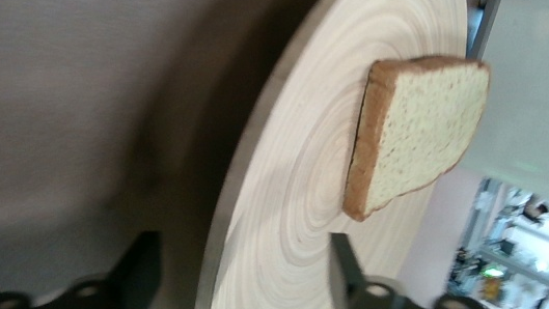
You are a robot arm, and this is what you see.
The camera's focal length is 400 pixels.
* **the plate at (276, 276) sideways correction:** Right: 1.5 cm
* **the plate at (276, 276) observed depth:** 22.9 cm
